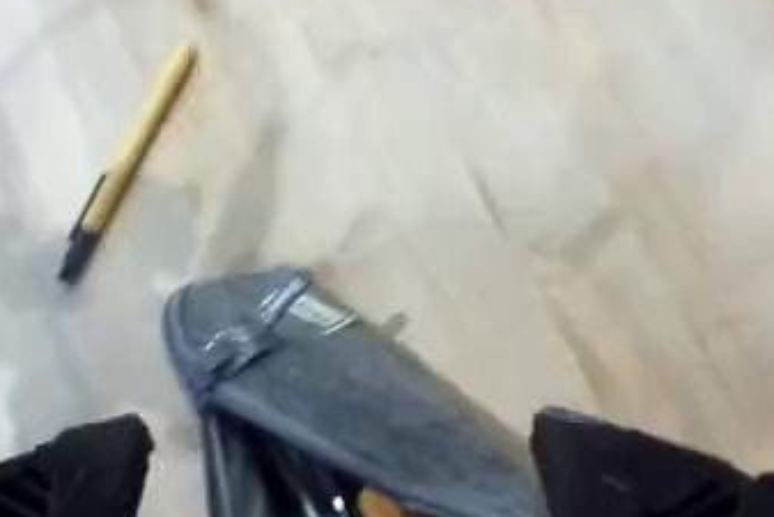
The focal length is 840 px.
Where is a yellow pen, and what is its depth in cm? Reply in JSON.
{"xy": [127, 161], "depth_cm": 45.7}
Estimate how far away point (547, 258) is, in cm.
36.5
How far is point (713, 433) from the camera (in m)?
0.33
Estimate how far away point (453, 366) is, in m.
0.38
